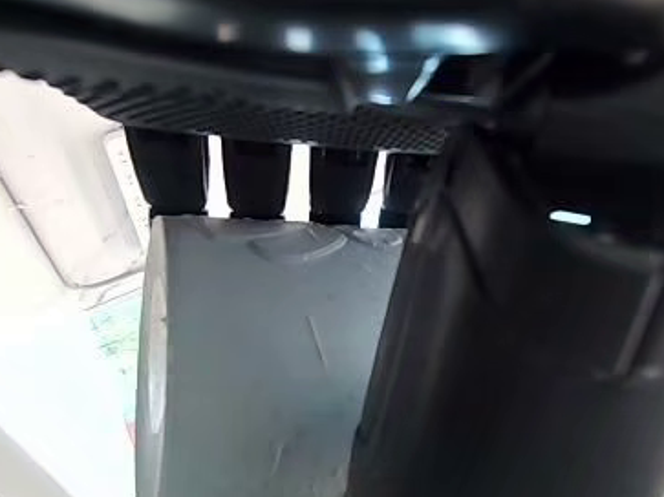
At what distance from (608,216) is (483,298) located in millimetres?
13

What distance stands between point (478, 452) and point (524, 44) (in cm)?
4.0

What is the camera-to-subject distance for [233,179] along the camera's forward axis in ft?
0.40

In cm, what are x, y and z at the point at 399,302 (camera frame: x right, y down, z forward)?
(0.8, 0.6, 6.3)

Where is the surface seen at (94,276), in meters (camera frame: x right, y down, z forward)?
(-0.411, 0.051, 0.975)

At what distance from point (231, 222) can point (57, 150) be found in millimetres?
813

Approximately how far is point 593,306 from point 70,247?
983 mm

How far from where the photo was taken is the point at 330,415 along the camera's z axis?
0.312 ft

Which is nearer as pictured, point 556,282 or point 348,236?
point 556,282

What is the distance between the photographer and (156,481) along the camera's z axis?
3.57 inches

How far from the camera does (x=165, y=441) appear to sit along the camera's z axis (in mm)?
88

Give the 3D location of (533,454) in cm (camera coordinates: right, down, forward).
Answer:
(2.0, 2.0, 5.3)

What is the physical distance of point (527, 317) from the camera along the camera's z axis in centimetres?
4.9

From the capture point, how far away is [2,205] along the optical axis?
2.308 feet

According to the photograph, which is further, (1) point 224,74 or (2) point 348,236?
(2) point 348,236

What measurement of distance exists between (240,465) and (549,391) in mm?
59

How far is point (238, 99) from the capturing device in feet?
0.19

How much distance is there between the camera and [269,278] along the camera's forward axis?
98mm

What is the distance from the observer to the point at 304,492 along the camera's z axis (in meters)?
0.09
